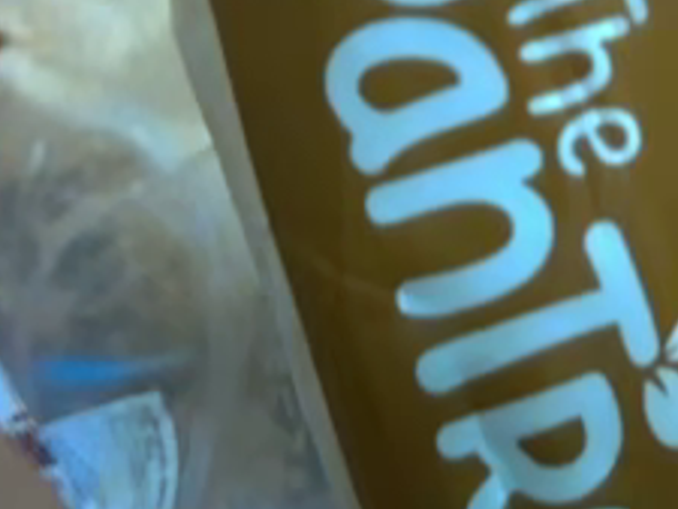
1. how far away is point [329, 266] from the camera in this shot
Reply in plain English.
About 68 mm from the camera.
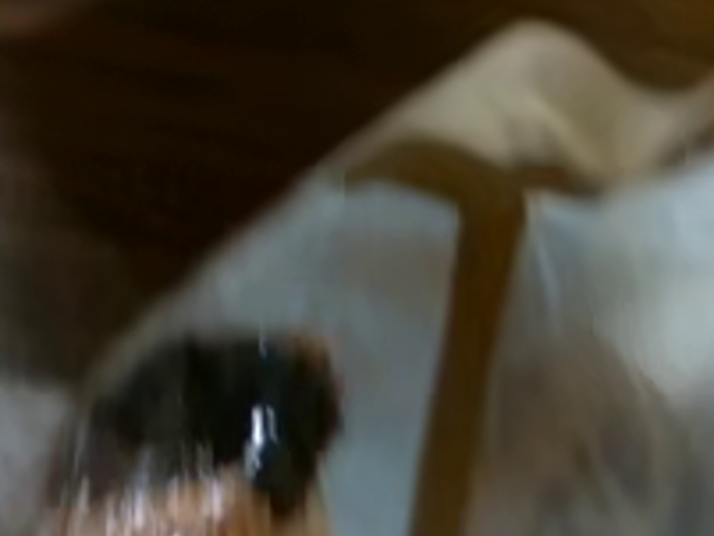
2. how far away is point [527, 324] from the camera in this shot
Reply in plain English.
About 102 mm from the camera.
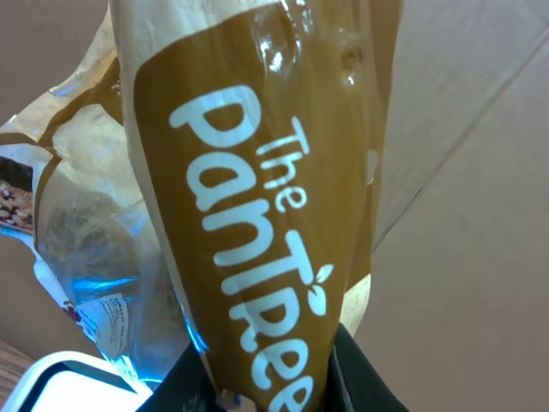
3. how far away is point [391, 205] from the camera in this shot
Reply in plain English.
About 252 mm from the camera.
